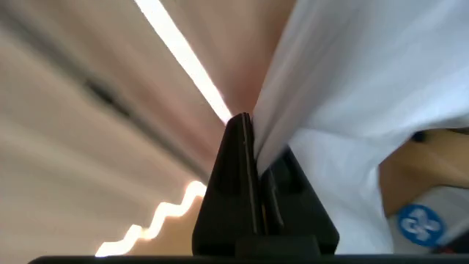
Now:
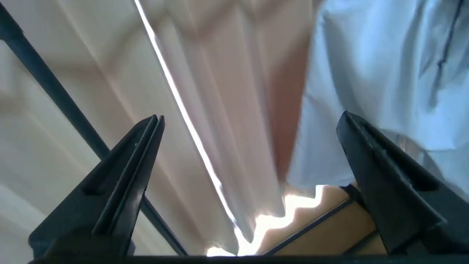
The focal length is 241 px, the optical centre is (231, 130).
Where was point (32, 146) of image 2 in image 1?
[14, 79]
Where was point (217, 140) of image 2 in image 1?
[208, 51]
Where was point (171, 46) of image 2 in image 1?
out of view
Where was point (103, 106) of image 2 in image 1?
[70, 25]
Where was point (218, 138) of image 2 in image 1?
[208, 49]
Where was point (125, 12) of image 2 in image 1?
out of view
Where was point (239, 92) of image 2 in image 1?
out of view
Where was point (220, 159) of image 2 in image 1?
[215, 72]
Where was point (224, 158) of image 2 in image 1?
[220, 70]
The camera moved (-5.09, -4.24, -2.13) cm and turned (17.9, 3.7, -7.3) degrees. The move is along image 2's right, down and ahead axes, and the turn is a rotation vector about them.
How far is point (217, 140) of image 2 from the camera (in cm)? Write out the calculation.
Match in image 1: (208, 51)
Lens distortion: small
With the camera's turn undone = (208, 51) rotated by (-17.9, -3.7, 7.3) degrees = (199, 125)
Shift in x = 199 − 217 = -18 px
Pixels from centre = 199 − 231 = -32 px
Depth = (focal length × move right − pixels from centre × move ahead) ÷ shift = (241 × (-5.09) − (-32) × (-2.13)) ÷ (-18) = (-1226.69 − 68.16) ÷ (-18) = -1294.85 ÷ (-18) = 71.9 cm
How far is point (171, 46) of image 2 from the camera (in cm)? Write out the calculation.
Match in image 1: out of view, so can't triangulate
Depth ≈ 49.0 cm
